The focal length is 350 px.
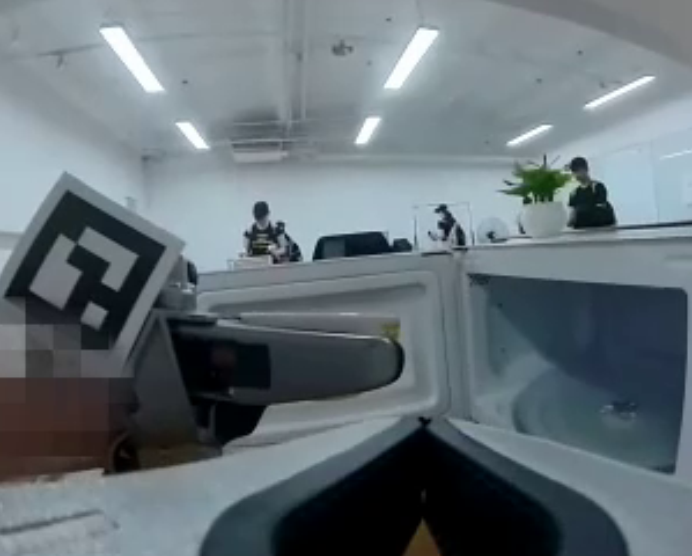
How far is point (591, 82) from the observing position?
3412 mm

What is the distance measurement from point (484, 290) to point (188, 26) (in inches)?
153.75

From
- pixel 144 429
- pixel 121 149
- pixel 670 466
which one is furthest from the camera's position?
pixel 121 149

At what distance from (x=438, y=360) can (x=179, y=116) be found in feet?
18.145

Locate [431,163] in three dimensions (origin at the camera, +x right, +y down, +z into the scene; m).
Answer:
(1.266, -1.763, 5.055)

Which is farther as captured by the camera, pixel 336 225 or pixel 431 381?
pixel 336 225

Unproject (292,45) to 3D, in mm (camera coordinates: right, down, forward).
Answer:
(-675, -2461, 3380)

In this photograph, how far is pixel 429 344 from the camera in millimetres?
435

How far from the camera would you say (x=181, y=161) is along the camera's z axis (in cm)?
538.7

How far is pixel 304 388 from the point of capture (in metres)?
0.150

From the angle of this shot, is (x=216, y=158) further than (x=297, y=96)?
Yes

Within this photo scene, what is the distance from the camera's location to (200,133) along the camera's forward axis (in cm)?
498.6

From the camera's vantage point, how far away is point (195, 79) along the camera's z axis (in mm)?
3875

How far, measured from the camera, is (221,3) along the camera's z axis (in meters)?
2.672

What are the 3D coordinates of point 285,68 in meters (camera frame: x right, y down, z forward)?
(-0.802, -2.433, 3.803)

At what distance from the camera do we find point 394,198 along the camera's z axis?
5069 mm

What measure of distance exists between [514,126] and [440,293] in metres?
5.248

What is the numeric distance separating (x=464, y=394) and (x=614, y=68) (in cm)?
496.2

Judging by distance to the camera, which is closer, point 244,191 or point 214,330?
point 214,330

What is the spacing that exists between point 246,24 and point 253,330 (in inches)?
153.60

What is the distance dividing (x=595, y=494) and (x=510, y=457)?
0.023 meters

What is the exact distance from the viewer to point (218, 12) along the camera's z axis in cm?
279.2

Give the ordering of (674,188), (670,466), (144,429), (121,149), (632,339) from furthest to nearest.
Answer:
(121,149) > (674,188) > (632,339) > (670,466) > (144,429)
